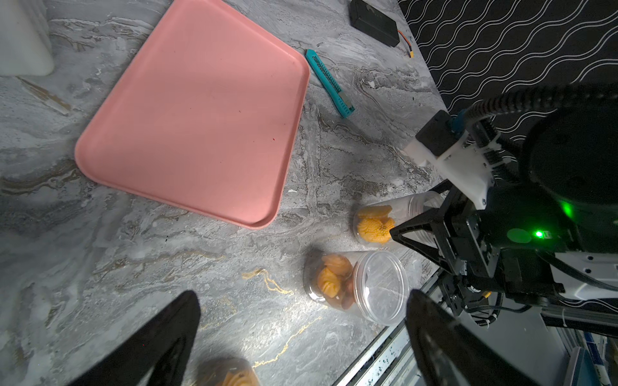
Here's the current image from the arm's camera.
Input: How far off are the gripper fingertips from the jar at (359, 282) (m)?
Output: 0.131 m.
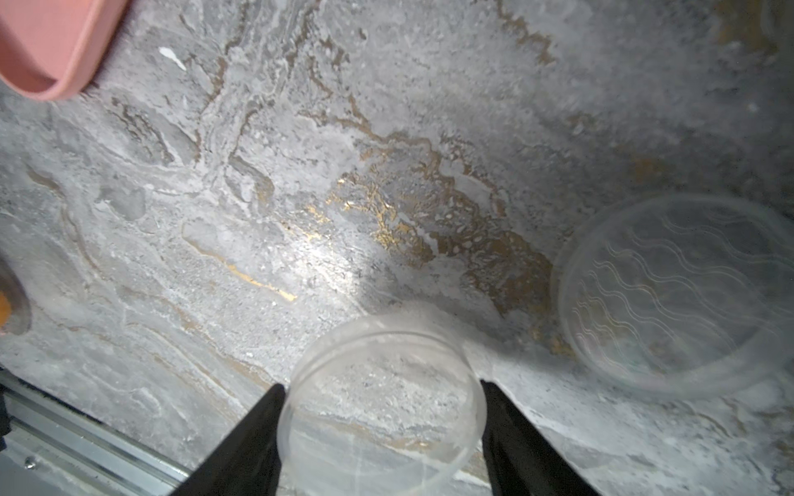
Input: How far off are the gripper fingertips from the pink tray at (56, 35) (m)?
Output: 0.215 m.
